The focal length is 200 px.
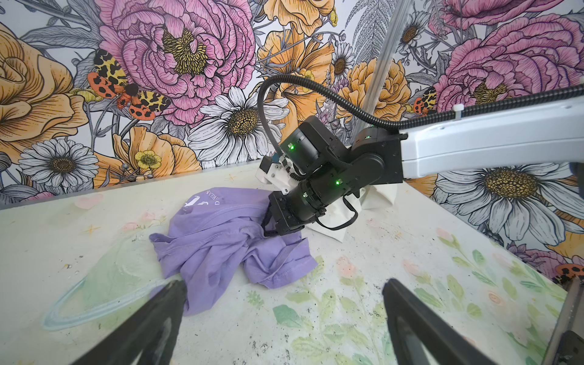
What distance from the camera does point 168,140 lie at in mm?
572

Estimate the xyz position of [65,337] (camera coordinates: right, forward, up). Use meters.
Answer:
(-0.308, 0.289, -0.213)

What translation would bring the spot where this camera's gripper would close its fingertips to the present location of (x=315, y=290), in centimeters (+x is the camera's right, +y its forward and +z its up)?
(5.9, 29.7, -15.3)

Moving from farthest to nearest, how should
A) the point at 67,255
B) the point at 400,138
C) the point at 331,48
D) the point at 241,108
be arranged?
the point at 331,48 → the point at 241,108 → the point at 67,255 → the point at 400,138

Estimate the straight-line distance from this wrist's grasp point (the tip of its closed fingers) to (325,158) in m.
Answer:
0.222

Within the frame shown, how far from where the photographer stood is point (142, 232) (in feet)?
1.429

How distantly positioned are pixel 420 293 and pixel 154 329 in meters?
0.505

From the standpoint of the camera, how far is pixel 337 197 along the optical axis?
0.316 m

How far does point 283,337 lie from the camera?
1.069 feet

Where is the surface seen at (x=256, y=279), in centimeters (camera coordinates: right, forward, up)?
(-5.4, 38.1, -17.9)

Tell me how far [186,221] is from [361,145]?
0.363 metres

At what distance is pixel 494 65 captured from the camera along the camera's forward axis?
1.847 ft

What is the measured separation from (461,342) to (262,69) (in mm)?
648

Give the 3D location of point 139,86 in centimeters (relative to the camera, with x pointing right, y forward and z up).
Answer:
(-33.9, 47.9, 19.5)

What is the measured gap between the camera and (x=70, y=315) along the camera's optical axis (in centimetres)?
30.9

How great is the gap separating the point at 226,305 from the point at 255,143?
0.484m

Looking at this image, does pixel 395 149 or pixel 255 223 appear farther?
pixel 255 223

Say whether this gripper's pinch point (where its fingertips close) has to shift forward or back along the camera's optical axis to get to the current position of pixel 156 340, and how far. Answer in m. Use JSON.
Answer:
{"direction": "back", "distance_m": 0.017}

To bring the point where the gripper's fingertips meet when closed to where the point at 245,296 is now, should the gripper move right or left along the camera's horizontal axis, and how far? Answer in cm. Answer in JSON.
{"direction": "left", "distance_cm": 7.0}

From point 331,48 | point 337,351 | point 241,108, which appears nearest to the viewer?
point 337,351

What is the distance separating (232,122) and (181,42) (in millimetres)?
223

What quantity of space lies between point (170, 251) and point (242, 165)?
0.388 m

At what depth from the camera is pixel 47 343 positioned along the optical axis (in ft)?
0.924

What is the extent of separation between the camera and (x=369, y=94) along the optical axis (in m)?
0.880

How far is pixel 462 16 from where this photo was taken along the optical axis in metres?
0.601

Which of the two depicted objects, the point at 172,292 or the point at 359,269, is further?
the point at 359,269
